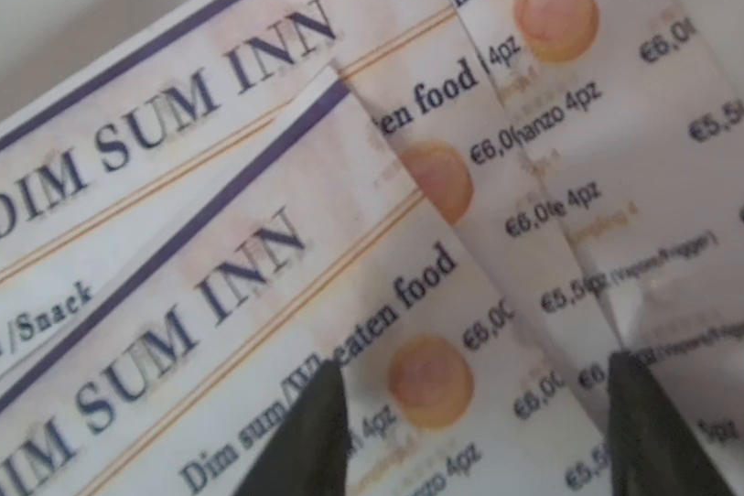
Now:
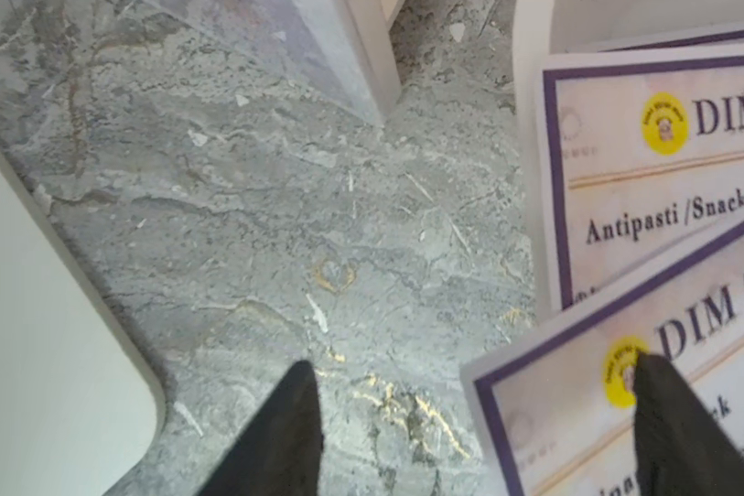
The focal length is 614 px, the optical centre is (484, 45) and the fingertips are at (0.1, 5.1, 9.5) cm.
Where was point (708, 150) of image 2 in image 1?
[15, 253]
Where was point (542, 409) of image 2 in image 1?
out of view
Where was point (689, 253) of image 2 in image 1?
[6, 390]
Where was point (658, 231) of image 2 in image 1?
out of view
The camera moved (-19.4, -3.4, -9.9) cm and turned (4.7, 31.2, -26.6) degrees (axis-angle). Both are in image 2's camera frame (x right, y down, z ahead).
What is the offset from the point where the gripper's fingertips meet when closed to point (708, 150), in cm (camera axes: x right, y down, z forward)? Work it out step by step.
In image 1: (15, 253)
Lens distortion: small
Corrected for the turn = (15, 253) rotated by (-4.7, -31.2, 26.6) degrees = (-1309, -78)
Shift in x = -1309 − 708 = -2017 px
Pixels from centre = -1309 − 484 = -1793 px
Depth = (focal length × move right − pixels from centre × move ahead) ÷ shift = (614 × (-19.4) − (-1793) × (-9.9)) ÷ (-2017) = (-11911.6 − 17750.7) ÷ (-2017) = -29662.3 ÷ (-2017) = 14.7 cm
Right of the camera ≈ 5.4 cm
Down from the camera ≈ 2.3 cm
From the fingertips = (right, down, depth) − fingertips = (5.4, 2.3, 14.7) − (0.1, 5.1, 9.5) = (5.3, -2.8, 5.2) cm
Is that point where the fingertips would close? no
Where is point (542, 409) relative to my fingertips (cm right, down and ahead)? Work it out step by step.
In image 1: out of view, so can't triangulate
Estimated depth ≈ 11.1 cm
Right of the camera ≈ 1.1 cm
Down from the camera ≈ 6.1 cm
From the fingertips = (right, down, depth) − fingertips = (1.1, 6.1, 11.1) − (0.1, 5.1, 9.5) = (1.0, 1.0, 1.6) cm
Is that point where the fingertips would close? maybe
